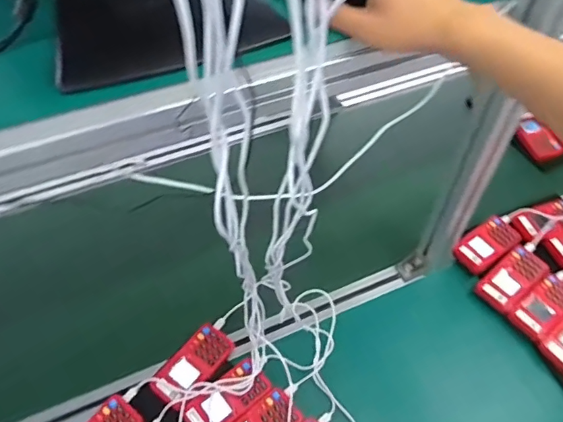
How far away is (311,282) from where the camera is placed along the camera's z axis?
91.1cm

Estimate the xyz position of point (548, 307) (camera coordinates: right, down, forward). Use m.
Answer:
(0.423, 0.152, 0.743)

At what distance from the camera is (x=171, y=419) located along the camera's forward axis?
2.270 ft

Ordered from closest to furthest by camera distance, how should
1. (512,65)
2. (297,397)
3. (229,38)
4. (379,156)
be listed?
(229,38)
(512,65)
(297,397)
(379,156)

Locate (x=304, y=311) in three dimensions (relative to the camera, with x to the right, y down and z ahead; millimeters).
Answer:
(35, 152, 724)

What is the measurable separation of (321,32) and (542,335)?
664mm

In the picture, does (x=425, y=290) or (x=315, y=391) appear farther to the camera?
(x=425, y=290)

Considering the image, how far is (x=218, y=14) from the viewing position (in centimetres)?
23.0

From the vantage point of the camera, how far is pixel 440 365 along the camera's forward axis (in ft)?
2.69

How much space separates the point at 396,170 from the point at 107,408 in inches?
23.16

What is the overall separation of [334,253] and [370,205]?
11.6cm

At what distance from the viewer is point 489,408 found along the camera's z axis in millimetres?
765

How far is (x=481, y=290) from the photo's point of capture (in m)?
0.79

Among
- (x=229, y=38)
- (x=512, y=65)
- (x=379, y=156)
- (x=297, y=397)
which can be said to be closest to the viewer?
(x=229, y=38)

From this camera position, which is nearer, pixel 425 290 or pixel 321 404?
pixel 321 404

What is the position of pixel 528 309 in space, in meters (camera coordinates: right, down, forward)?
(0.392, 0.156, 0.747)

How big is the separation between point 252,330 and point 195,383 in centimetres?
12.5

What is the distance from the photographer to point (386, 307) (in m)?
0.88

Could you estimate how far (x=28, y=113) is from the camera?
0.42 meters

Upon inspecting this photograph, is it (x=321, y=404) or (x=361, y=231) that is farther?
(x=361, y=231)

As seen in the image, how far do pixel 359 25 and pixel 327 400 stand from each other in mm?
518

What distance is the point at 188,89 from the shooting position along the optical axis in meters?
0.40

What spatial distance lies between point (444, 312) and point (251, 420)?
381 mm
